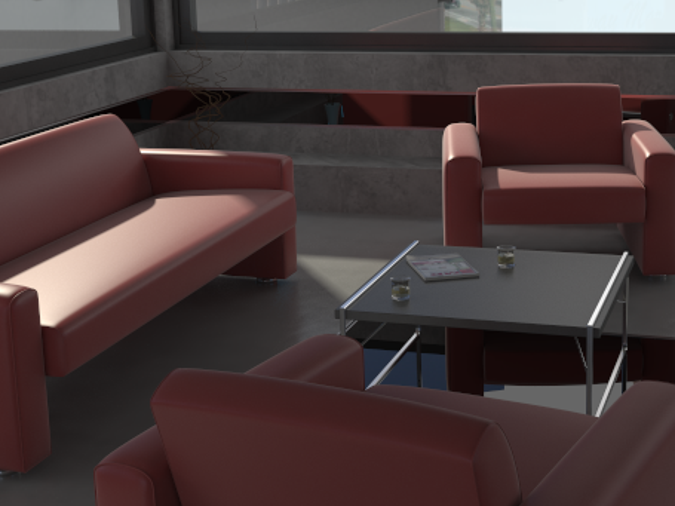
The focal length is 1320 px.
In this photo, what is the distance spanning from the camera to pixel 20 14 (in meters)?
7.47

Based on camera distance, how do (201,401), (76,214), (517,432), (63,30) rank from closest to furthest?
1. (201,401)
2. (517,432)
3. (76,214)
4. (63,30)

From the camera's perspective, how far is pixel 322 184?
8.32 meters

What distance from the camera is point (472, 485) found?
8.64 feet

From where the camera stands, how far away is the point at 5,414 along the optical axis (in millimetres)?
4511

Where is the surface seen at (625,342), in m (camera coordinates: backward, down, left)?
(-5.64, 0.38, -1.24)

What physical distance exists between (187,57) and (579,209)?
11.3 feet

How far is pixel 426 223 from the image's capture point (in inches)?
314

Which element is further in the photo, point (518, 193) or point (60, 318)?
point (518, 193)

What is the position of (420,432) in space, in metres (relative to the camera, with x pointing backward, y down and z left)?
(-2.67, 0.36, -0.17)

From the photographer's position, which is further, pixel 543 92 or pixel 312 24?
pixel 312 24

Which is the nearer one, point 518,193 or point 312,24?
point 518,193

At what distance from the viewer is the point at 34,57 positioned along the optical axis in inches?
301

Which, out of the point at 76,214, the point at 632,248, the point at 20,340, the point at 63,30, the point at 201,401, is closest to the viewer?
the point at 201,401

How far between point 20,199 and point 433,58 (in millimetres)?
3341

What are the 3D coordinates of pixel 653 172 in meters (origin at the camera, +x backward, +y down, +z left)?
(-6.45, -0.40, -1.56)

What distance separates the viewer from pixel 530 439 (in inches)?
137

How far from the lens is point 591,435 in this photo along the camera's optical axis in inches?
122

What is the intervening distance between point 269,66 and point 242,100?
308 mm

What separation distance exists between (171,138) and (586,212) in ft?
11.6

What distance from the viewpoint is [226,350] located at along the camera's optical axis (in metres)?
5.83

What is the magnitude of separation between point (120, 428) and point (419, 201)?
3.53m

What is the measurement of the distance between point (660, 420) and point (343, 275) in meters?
3.83
